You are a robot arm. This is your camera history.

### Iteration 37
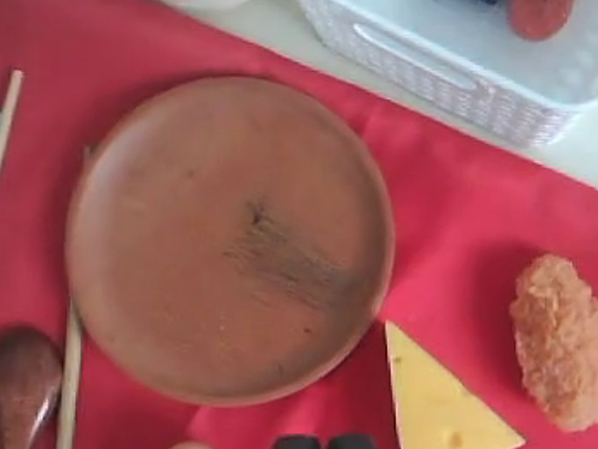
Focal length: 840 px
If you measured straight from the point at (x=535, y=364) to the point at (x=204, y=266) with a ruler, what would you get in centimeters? 15.1 cm
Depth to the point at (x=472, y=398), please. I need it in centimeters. 33.2 cm
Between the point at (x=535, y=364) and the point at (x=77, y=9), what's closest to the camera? The point at (x=535, y=364)

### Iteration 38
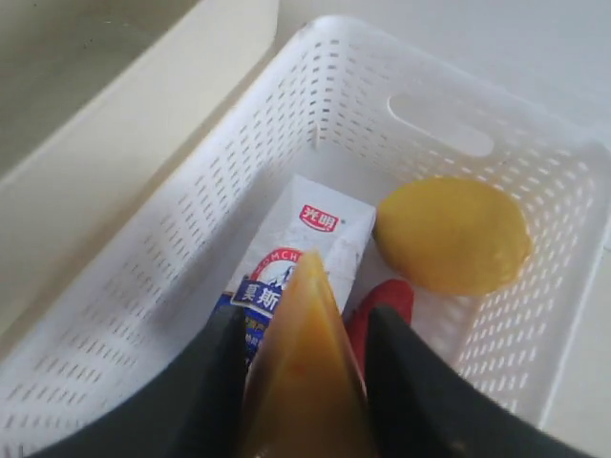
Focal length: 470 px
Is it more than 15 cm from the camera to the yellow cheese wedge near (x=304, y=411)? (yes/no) No
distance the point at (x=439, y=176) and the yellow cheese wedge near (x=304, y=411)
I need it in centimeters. 18.6 cm
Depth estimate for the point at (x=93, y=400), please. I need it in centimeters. 19.7 cm
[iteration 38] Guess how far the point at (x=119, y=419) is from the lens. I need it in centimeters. 6.9 cm
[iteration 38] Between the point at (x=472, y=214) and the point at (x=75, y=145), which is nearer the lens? The point at (x=75, y=145)
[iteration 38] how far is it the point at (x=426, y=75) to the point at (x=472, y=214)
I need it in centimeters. 6.5 cm
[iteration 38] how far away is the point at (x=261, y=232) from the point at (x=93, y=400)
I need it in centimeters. 9.8 cm
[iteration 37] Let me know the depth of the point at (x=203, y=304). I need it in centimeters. 38.2 cm
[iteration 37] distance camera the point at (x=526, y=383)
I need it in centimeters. 34.4 cm
